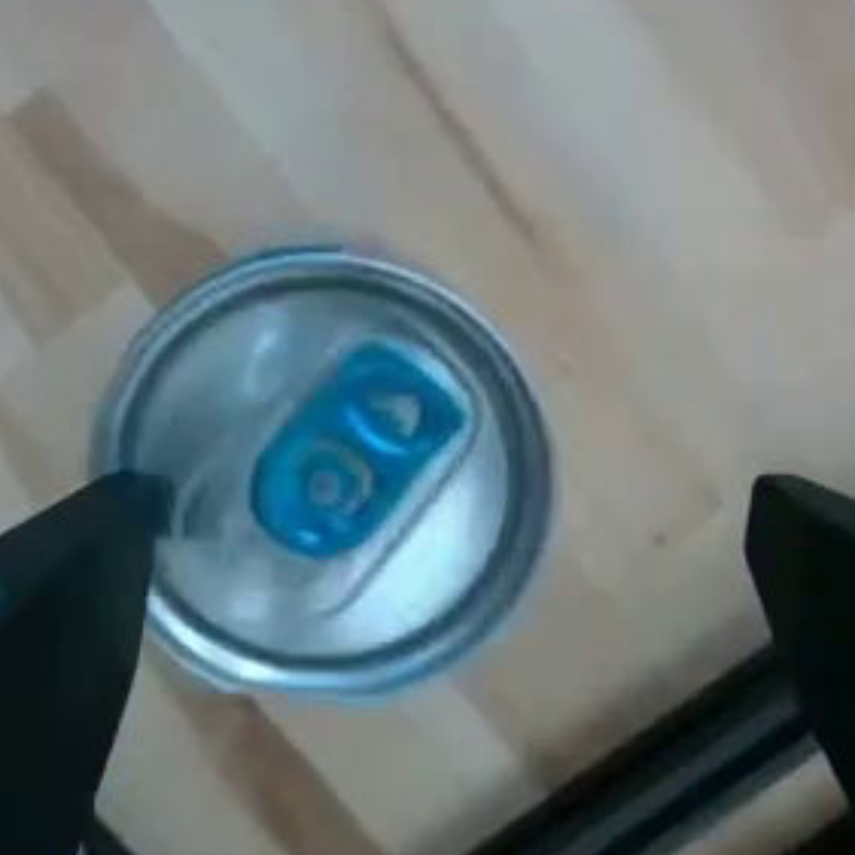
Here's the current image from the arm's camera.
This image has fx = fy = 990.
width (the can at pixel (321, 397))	98 millimeters
